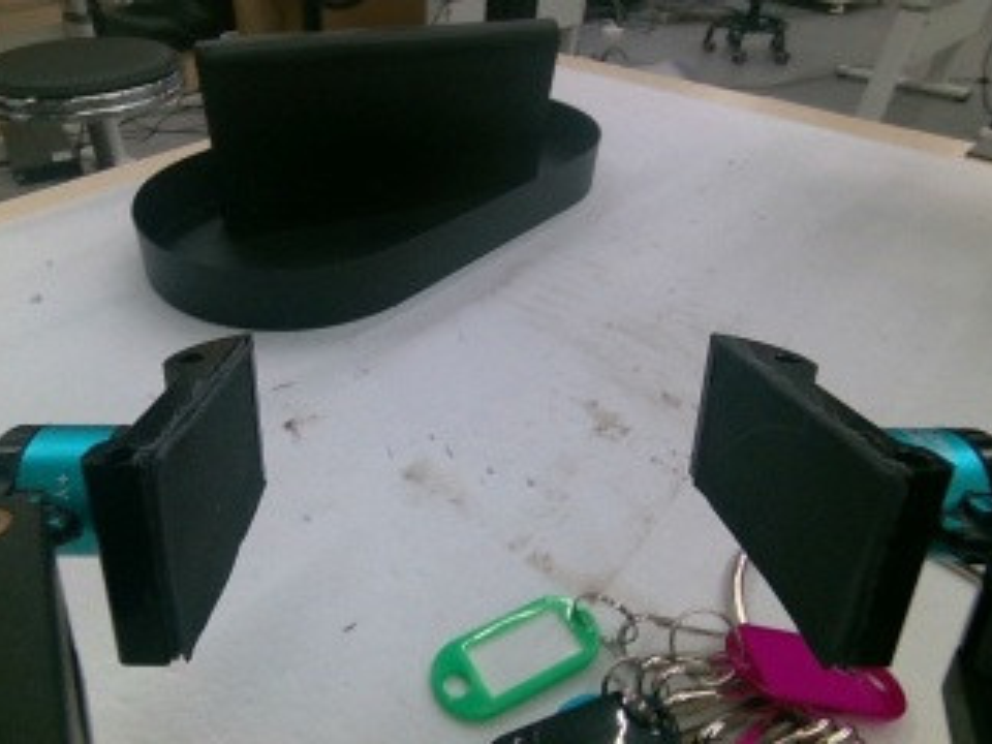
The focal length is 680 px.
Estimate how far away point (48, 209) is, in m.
0.387
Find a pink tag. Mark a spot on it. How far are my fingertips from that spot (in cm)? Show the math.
Where the fingertips would meet: at (476, 416), depth ≈ 11.4 cm
Pink tag: at (773, 658), depth ≈ 16.7 cm
Ahead = object depth − fingertip depth = 16.7 − 11.4 = 5.3 cm
Right of the fingertips ≈ 7.9 cm
Down from the fingertips ≈ 6.4 cm
Straight-line distance = √(ahead² + right² + down²) = √(5.3² + 7.9² + 6.4²) = 11.5 cm
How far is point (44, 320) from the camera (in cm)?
29.8
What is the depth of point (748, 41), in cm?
334.3
